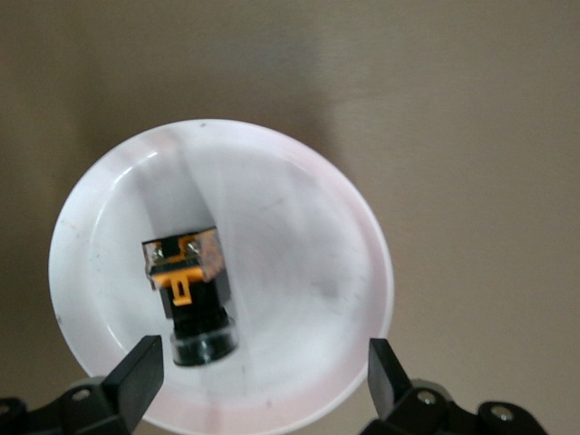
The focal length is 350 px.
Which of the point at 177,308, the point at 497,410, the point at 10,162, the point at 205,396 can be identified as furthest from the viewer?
the point at 205,396

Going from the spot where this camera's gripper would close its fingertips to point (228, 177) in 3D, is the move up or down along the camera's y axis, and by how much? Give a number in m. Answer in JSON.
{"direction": "up", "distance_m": 0.082}

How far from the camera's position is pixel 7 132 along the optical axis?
0.619 ft

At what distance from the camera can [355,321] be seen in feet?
0.672

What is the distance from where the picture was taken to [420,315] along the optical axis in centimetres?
20.8

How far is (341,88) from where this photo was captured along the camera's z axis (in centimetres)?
18.0

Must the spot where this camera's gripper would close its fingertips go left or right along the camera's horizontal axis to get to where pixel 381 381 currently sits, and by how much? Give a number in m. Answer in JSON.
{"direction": "right", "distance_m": 0.044}

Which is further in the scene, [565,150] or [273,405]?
[273,405]

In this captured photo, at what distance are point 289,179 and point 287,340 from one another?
0.320ft

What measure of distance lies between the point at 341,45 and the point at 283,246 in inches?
4.30

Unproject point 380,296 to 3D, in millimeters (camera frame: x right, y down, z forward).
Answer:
(48, 43, 193)

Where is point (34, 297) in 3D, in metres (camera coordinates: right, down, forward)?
(-0.156, 0.048, 0.211)

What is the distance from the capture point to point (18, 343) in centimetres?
21.8

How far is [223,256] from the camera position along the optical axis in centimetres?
19.9

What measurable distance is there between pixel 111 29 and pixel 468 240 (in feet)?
0.722

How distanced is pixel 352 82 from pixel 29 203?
191 millimetres

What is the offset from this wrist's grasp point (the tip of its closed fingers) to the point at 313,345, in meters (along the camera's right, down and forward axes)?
(0.023, 0.017, 0.048)

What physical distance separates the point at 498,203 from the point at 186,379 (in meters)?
0.211

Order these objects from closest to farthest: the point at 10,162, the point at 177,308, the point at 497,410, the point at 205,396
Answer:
the point at 497,410
the point at 177,308
the point at 10,162
the point at 205,396

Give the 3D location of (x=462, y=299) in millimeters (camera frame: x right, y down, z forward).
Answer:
(100, 47, 205)

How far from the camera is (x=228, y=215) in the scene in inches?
7.70

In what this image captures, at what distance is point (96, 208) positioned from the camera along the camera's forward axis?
7.44 inches

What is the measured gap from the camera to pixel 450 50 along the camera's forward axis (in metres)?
0.174

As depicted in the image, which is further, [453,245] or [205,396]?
[205,396]

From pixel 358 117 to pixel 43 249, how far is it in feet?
0.640

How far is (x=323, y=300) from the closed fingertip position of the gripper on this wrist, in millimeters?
53
